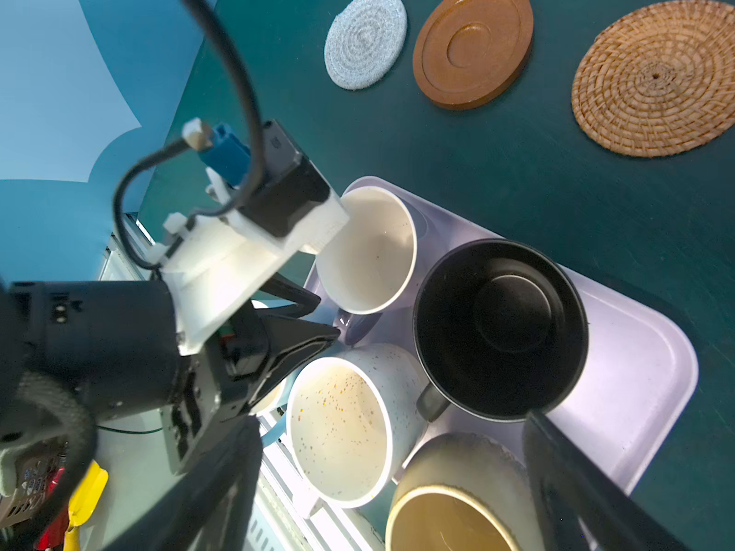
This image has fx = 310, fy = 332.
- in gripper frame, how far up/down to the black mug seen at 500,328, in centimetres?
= 7.6 down
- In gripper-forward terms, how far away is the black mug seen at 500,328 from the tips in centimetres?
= 13.5
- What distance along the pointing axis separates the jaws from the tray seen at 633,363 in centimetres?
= 9.6
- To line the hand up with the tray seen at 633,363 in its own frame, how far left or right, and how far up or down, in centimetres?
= 17.5 right, 7.3 down
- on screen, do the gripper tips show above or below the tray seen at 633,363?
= below
